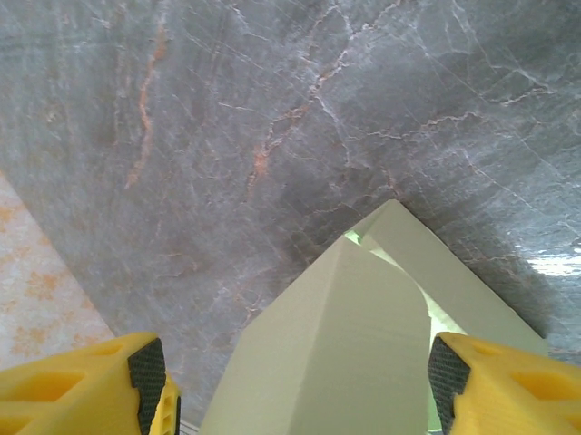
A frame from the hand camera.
1. Say the depth of point x=467, y=243. Tell me briefly.
It's about 17.0 cm away.
2. Point x=531, y=51 is how far from the camera? Tell me briefly.
The depth is 12.3 cm.
3. Depth to point x=164, y=111, please. Tell me briefly.
Its depth is about 25.4 cm.
4. point x=179, y=362 further than 100 cm from cam
(yes/no)
No.
5. Range to point x=468, y=257? Tell me briefly.
Its depth is about 17.3 cm.
6. Is it the case that point x=519, y=66 lies farther from the camera than point x=152, y=62? (yes/no)
No.
